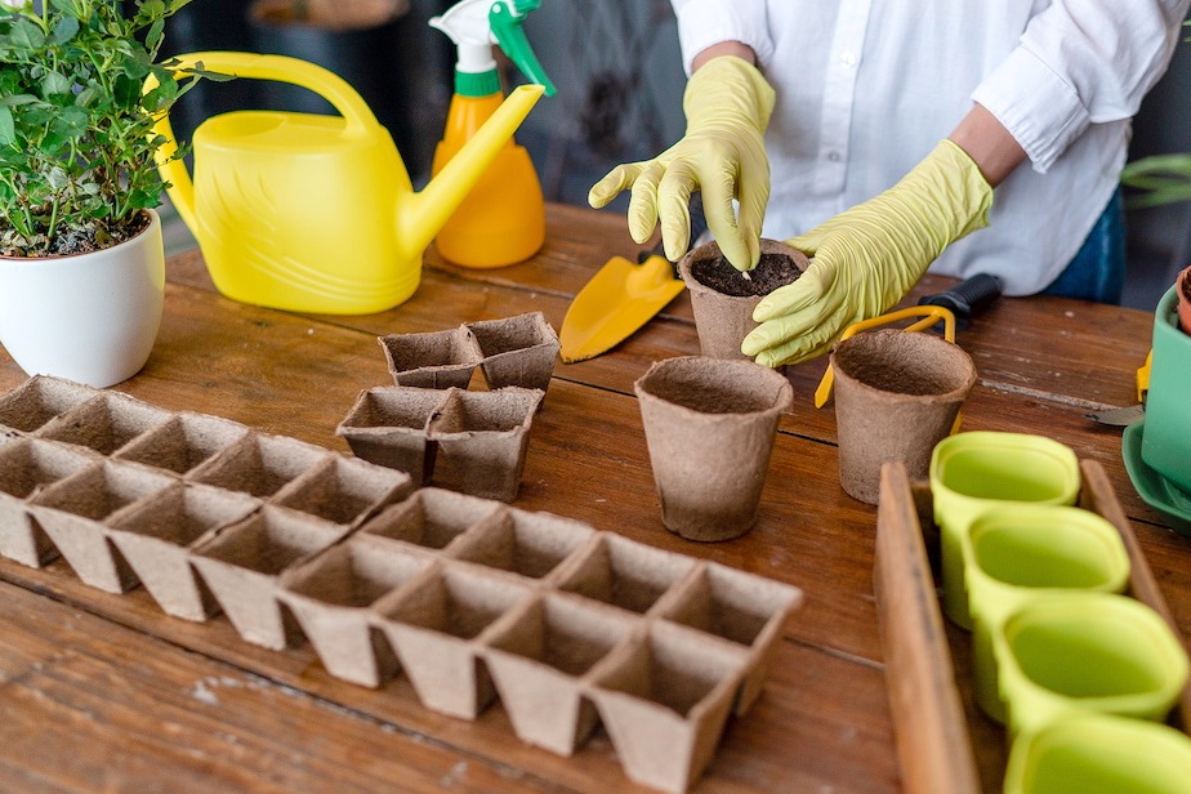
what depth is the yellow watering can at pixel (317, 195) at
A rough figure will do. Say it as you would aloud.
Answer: One hundred five centimetres
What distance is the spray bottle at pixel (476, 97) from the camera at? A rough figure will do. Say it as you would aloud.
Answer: One hundred fifteen centimetres
